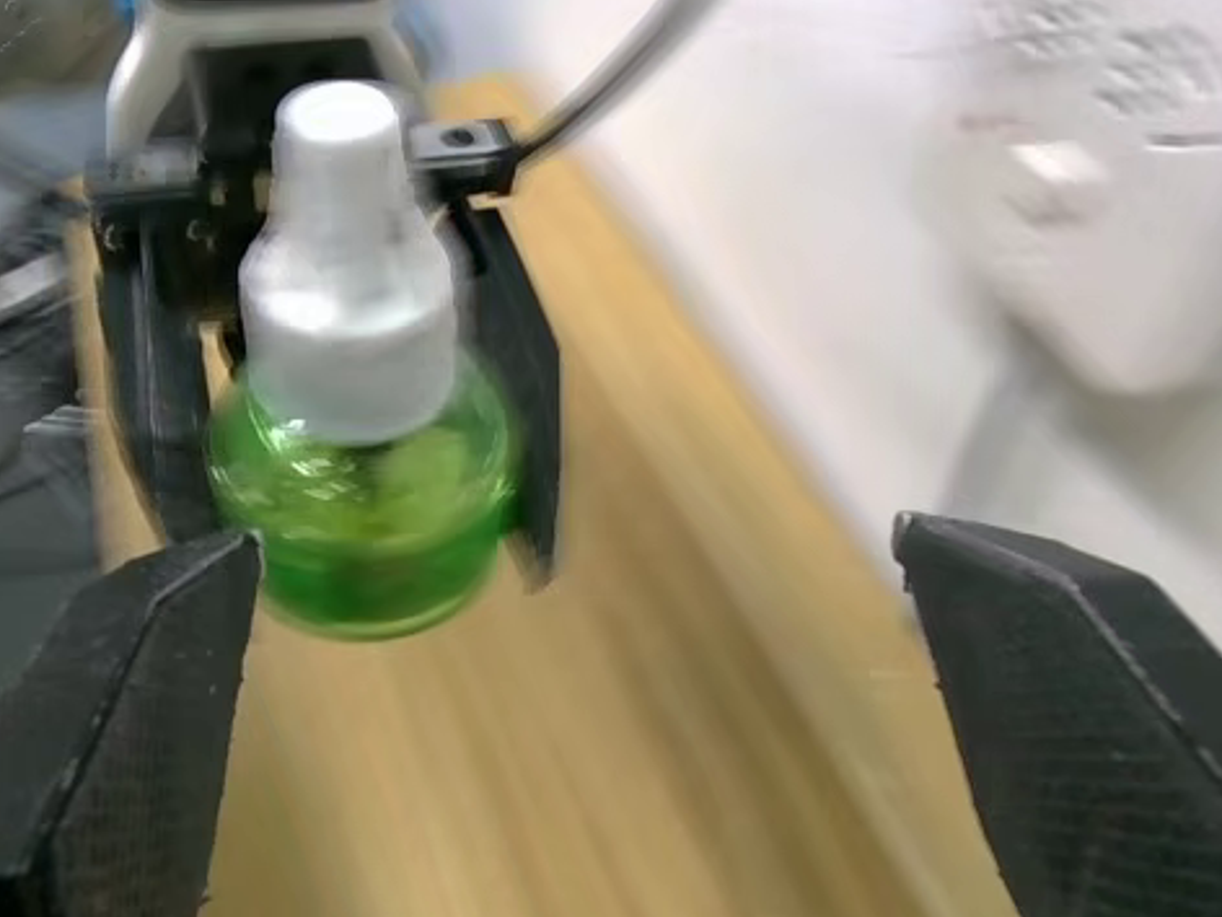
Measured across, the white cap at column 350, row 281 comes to 0.027 metres.
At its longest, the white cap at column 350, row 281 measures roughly 0.047 metres.
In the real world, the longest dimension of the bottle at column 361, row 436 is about 0.066 metres.
